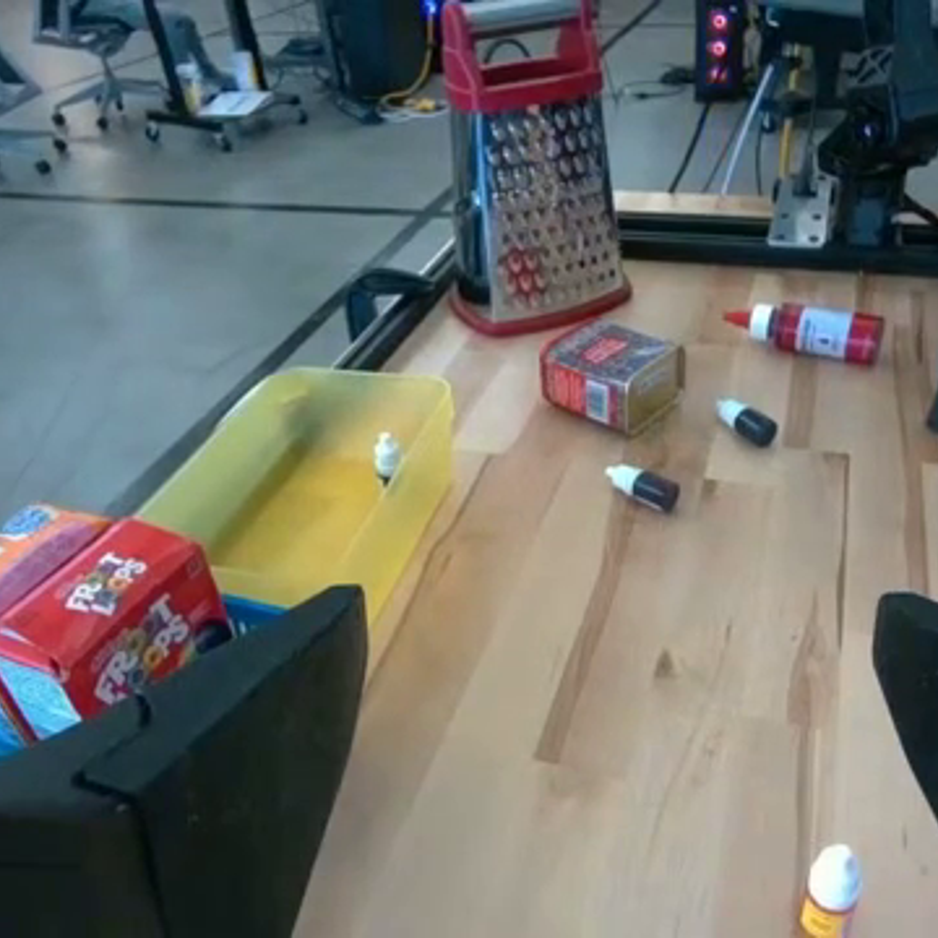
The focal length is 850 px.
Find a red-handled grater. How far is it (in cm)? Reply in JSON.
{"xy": [543, 277], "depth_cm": 59.9}
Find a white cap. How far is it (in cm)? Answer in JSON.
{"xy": [837, 876], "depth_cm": 27.4}
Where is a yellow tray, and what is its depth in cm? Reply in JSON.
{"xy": [274, 496], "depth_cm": 48.9}
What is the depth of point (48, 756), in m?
0.06
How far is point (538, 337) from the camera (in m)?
0.58
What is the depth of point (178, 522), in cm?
44.5
